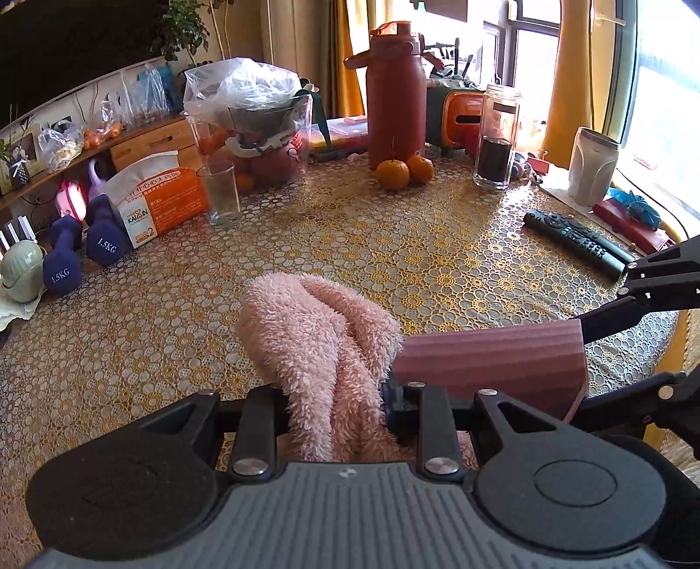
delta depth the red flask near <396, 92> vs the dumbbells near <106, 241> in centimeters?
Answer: 9.1 cm
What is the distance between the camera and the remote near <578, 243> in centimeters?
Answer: 34.7 cm
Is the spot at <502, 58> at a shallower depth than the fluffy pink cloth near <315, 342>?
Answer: Nope
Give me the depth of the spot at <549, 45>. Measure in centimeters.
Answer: 173.4 cm
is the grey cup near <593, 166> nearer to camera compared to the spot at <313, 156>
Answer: Yep
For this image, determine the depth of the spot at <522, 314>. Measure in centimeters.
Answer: 28.5 cm
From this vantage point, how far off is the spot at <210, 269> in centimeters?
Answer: 35.1 cm
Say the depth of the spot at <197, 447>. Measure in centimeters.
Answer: 6.5 cm
